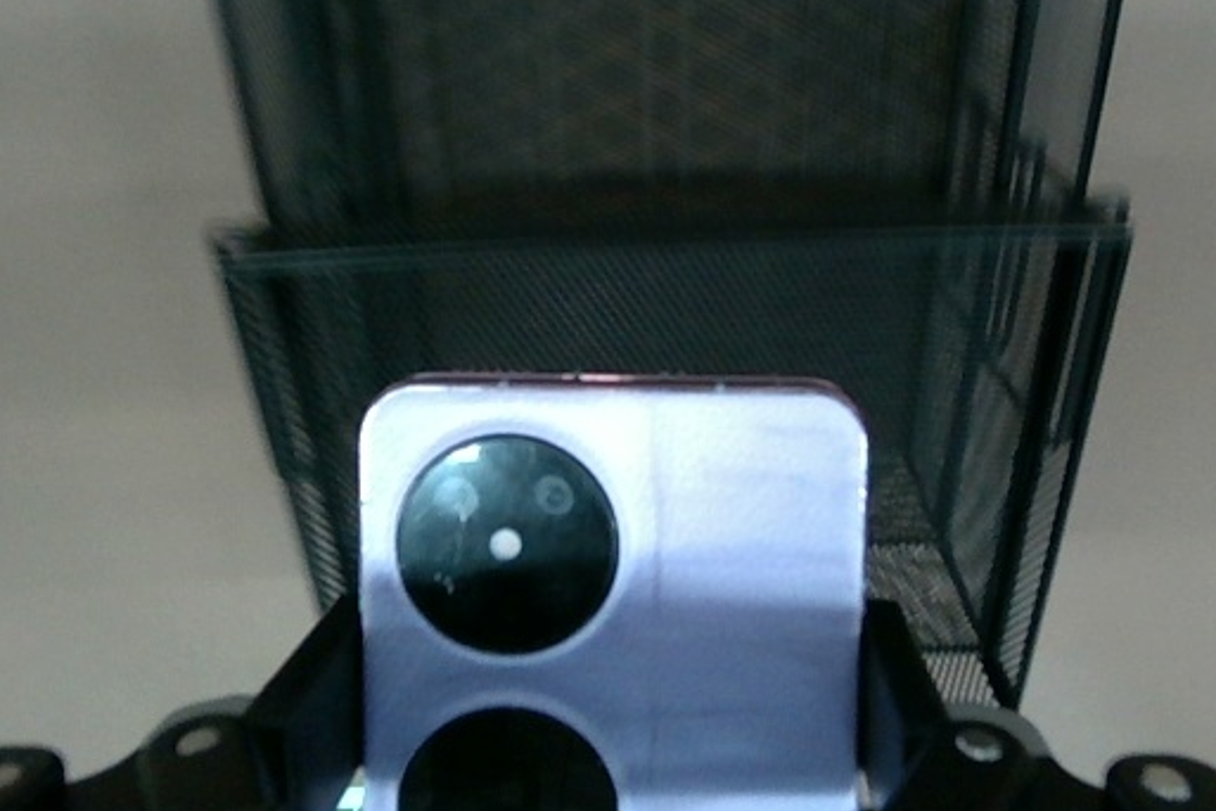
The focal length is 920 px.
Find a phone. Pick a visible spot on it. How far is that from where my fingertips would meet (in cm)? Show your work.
Where the fingertips would meet: at (625, 632), depth ≈ 16.4 cm
Phone: at (615, 565), depth ≈ 13.4 cm
Forward = object depth - fingertip depth = 13.4 - 16.4 = -3.0 cm
Right of the fingertips ≈ 0.0 cm
Down from the fingertips ≈ -2.1 cm
Straight-line distance = sqrt(forward^2 + right^2 + down^2) = sqrt((-3.0)^2 + 0.0^2 + (-2.1)^2) = 3.7 cm
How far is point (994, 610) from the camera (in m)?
0.35
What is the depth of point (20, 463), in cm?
44.4
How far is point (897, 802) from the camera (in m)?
0.10
